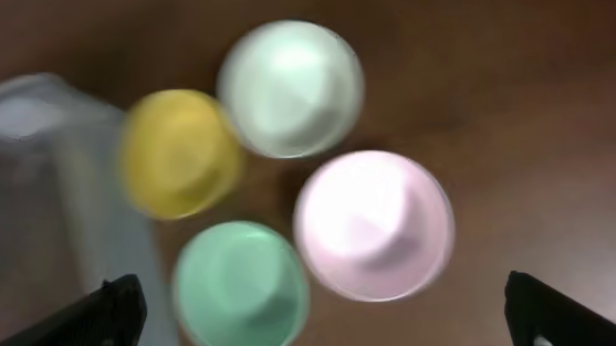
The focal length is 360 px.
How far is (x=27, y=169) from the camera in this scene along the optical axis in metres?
0.43

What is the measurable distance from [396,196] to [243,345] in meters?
0.19

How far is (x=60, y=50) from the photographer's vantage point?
1.407 ft

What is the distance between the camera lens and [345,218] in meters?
0.33

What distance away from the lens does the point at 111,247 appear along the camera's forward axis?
39.9 centimetres

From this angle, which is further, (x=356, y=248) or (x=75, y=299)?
(x=75, y=299)

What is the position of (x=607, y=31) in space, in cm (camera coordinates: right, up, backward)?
(25.1, 11.8, -28.8)

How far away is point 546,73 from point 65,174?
507 millimetres

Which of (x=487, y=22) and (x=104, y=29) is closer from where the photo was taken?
(x=487, y=22)

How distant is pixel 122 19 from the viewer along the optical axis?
0.41 meters

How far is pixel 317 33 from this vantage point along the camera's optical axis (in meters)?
0.30

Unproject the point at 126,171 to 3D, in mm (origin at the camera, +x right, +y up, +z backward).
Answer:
(-174, 1, -347)

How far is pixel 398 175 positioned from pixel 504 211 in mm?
95

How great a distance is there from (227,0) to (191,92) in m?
0.12

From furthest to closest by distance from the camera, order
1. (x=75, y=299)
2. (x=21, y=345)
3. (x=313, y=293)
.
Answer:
(x=75, y=299) → (x=313, y=293) → (x=21, y=345)

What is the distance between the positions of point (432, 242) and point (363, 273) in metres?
0.07

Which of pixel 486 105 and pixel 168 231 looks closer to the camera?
pixel 486 105

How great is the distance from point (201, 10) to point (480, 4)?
28.0cm

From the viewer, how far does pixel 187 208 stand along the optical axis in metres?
0.34

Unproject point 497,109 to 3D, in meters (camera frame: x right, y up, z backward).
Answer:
(0.166, 0.055, -0.308)

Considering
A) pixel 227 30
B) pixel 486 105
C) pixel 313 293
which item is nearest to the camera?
pixel 486 105

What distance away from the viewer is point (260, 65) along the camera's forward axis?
34.4 centimetres

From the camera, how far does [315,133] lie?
34.6cm
